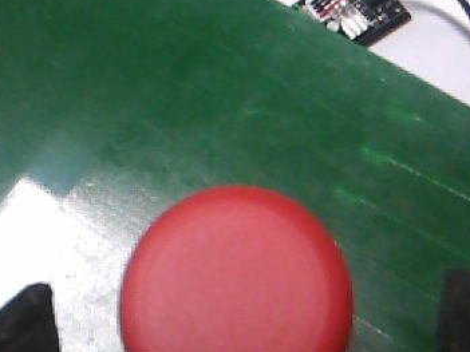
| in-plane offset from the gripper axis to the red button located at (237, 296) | 0.4 cm to the left, 0.9 cm up |
